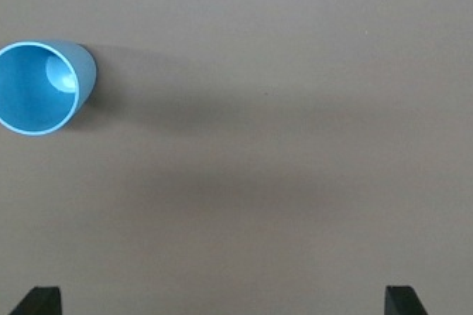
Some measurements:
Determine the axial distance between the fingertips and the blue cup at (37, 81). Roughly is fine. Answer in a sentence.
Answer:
Depth-wise, along the approach, the blue cup at (37, 81) lies in front of the fingers by 37 centimeters.
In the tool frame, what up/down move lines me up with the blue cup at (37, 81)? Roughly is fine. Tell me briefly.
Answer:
It's 4 centimeters up.
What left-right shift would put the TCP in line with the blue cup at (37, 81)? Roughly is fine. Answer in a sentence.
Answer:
The side-to-side move that centers the gripper on the blue cup at (37, 81) is 21 centimeters to the left.
